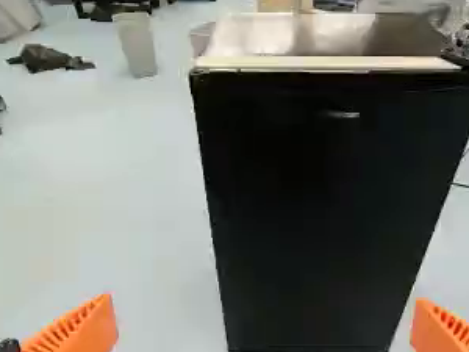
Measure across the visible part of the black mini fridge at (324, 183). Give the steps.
True size ≈ 44.7 cm
Opposite edges: (205, 183), (451, 183)
Apparent size = 451 - 205 = 246 px
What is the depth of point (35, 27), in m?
3.932
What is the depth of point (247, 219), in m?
0.741
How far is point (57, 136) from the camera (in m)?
2.037
